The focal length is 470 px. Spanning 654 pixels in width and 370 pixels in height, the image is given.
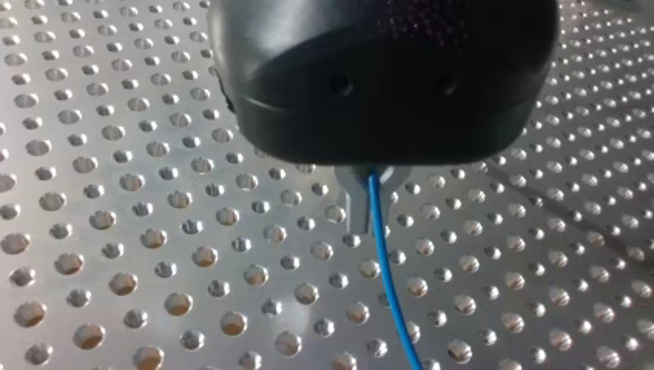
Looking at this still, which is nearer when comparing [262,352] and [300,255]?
[262,352]

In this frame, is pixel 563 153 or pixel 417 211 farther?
pixel 563 153

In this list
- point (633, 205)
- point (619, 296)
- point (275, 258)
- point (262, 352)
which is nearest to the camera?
point (262, 352)

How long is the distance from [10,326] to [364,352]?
11.5 cm

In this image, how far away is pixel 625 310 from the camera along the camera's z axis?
20.1cm

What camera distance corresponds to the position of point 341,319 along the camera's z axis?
0.171m

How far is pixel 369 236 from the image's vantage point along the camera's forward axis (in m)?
0.196

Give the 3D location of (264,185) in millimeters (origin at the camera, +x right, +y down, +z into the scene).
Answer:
(-29, -6, 200)

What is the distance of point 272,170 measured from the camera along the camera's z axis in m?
0.208

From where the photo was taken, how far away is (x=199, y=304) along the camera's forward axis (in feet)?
0.536

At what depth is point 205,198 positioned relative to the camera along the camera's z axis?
0.190 m

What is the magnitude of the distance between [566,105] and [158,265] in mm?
250

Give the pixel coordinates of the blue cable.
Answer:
[386, 270]

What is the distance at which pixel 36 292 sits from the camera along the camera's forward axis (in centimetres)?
15.4

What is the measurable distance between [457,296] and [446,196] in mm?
51

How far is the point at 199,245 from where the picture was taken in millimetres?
176

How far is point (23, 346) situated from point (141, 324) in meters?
0.034

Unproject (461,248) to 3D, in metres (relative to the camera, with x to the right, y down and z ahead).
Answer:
(0.056, 0.021, 0.203)
